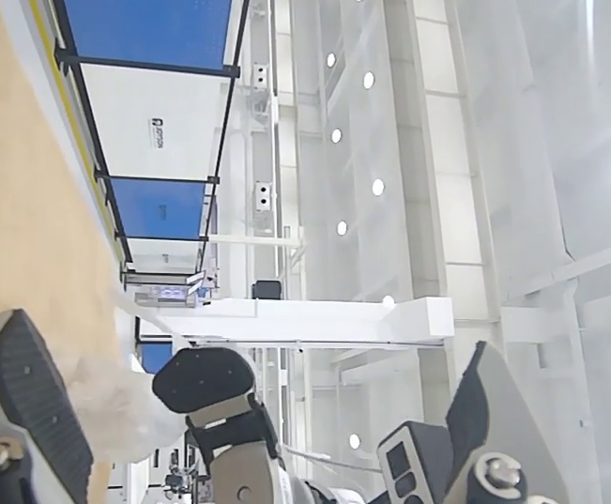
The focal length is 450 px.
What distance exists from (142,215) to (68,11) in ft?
8.757

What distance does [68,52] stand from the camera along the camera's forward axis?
2913mm

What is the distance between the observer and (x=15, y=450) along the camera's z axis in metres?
0.064

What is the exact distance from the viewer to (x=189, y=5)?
274.4 centimetres

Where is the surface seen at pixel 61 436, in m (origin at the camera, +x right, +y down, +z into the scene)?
(-0.051, 0.038, 0.083)

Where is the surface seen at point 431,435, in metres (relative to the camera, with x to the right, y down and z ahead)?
(0.069, 0.100, 0.239)

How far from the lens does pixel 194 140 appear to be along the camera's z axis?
12.788 feet

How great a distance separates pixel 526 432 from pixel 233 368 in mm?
187

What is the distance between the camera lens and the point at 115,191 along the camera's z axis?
178.96 inches

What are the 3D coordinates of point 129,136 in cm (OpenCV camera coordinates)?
(-146.5, -96.9, 376.8)

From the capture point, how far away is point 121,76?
3.159m

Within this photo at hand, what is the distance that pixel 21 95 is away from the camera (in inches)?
6.10

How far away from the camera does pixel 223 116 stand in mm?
3675

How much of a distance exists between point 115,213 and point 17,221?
17.388ft

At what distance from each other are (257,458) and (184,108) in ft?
11.853

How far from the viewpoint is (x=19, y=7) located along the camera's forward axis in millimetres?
2219

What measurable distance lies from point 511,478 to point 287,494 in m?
0.200
